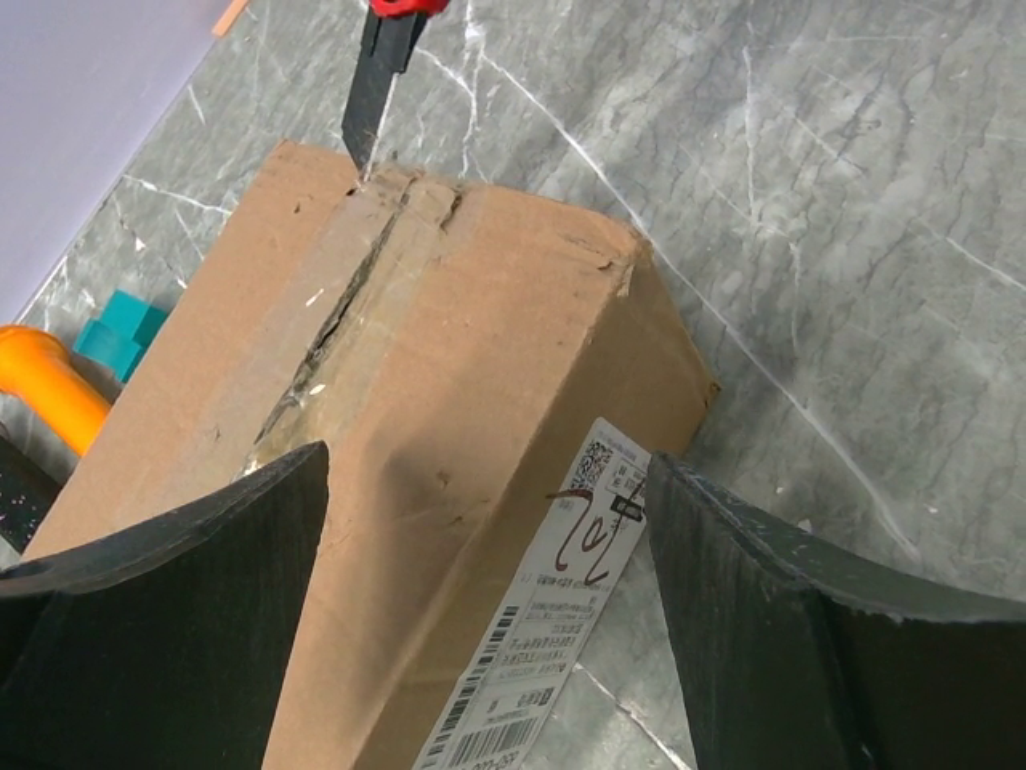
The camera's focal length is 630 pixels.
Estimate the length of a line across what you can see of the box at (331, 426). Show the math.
True size ≈ 18.6 cm
Endpoints: (165, 327), (608, 592)
Size in the image = √((608 - 165)² + (592 - 327)²) = 516 px
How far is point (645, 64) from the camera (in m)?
0.305
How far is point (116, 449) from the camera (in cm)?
21.9
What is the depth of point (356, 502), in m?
0.163
